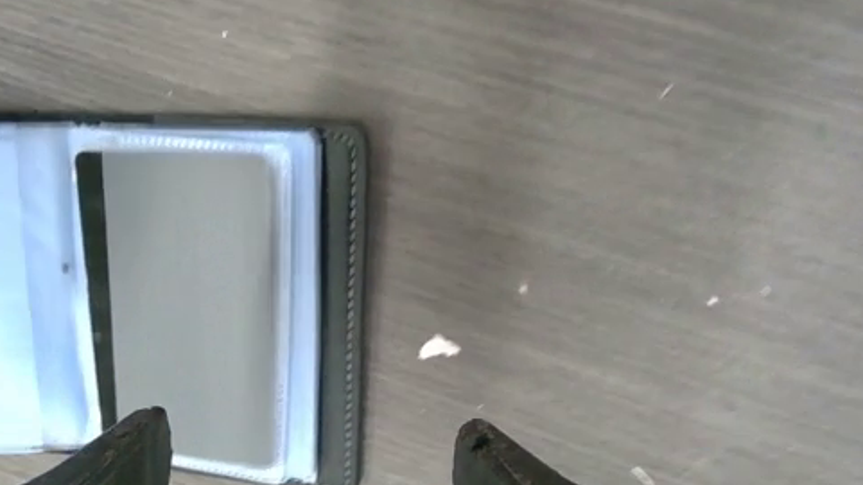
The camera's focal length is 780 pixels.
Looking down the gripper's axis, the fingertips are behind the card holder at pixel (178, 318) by 6 centimetres.
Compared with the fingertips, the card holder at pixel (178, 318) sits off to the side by 4 centimetres to the left.
